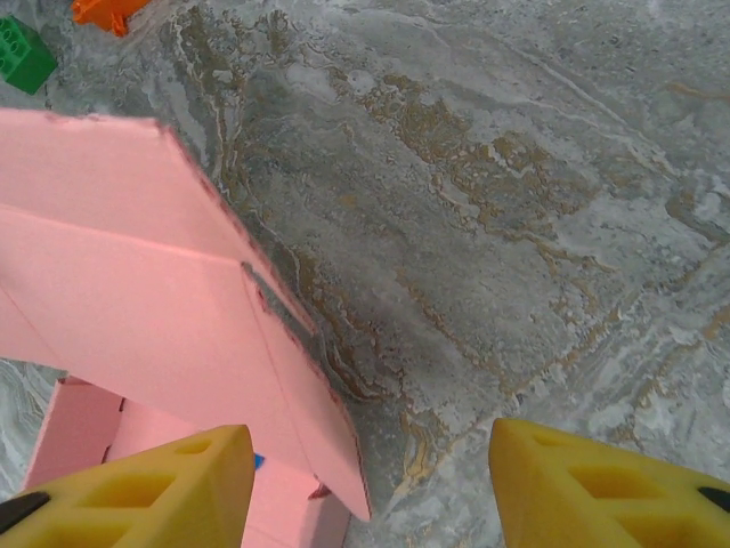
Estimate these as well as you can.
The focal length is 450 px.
Break down the path from the hand to the green block seen at x=23, y=51 into its three gripper-frame parts.

Left: 246 mm; up: 81 mm; forward: 287 mm

